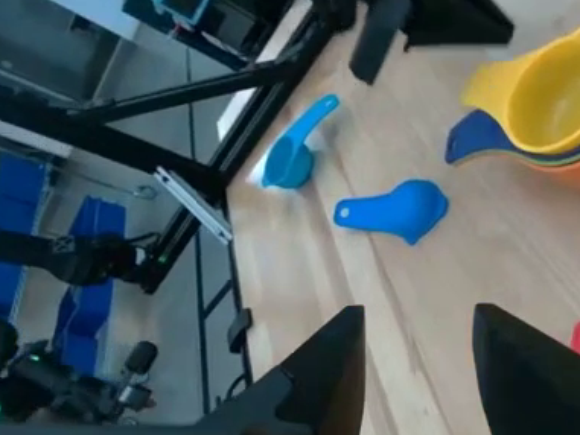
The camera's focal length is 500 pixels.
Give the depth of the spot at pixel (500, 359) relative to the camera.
~8.1 centimetres

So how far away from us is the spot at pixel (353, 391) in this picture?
~8.1 centimetres

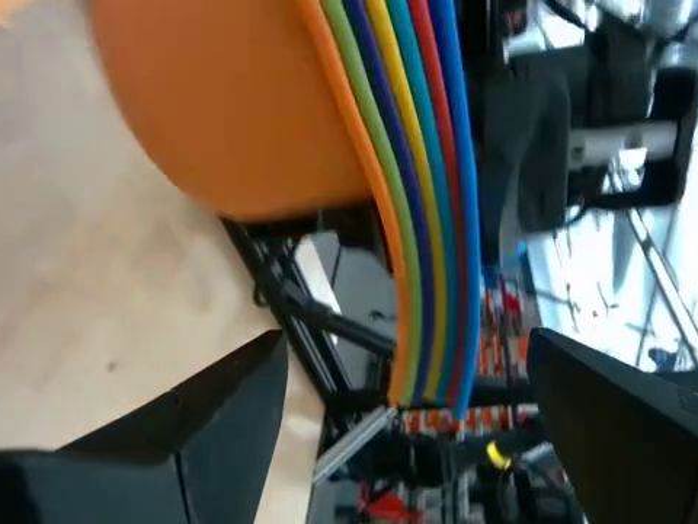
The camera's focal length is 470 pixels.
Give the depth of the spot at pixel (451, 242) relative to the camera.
~10.9 centimetres

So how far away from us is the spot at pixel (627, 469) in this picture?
~7.0 centimetres

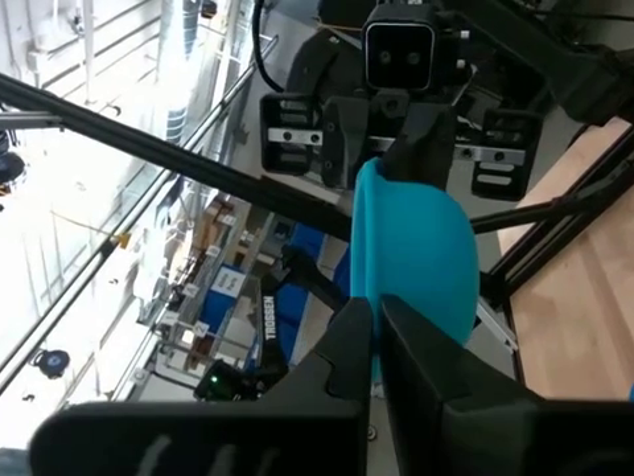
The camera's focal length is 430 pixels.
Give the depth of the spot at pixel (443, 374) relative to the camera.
~6.4 centimetres

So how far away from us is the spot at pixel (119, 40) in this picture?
~352.7 centimetres

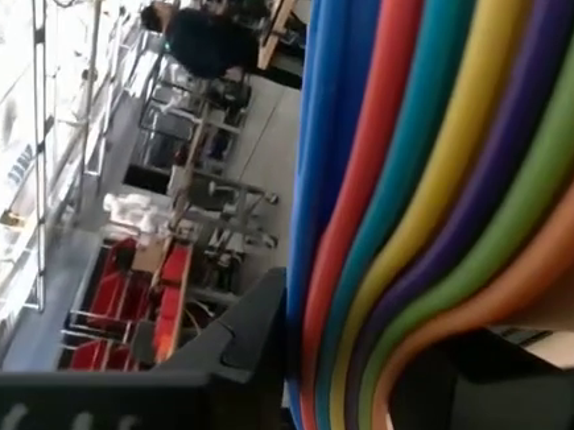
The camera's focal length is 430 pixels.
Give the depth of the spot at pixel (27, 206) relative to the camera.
~449.0 centimetres

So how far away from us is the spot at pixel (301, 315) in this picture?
~7.9 centimetres

